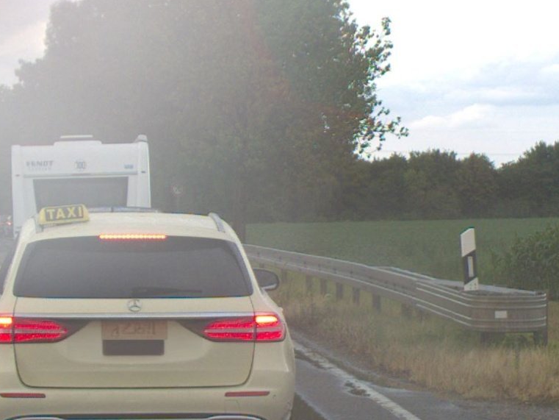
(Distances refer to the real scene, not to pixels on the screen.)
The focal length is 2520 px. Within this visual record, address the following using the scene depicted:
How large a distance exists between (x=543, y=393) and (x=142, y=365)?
670cm

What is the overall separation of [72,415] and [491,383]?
7.43 metres

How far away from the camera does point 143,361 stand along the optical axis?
43.0 ft

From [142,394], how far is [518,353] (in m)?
8.96

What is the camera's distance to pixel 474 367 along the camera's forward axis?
21.0 m

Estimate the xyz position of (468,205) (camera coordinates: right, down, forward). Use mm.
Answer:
(1686, -39, 22593)

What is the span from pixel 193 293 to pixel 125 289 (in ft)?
1.20

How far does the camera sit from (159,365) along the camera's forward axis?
1309cm

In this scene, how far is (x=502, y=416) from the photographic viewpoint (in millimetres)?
18118

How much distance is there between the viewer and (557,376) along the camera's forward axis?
1977 cm

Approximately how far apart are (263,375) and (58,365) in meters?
1.07

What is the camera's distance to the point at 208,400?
1306 cm

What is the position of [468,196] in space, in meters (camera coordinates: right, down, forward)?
(1.69, -0.11, 22.60)

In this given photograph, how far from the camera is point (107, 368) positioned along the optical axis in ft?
43.0

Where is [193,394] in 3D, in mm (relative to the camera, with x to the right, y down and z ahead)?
(-446, 954, 13101)

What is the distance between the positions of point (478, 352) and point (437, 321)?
4801 mm

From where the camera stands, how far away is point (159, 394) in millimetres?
13098

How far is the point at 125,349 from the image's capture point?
43.3 ft
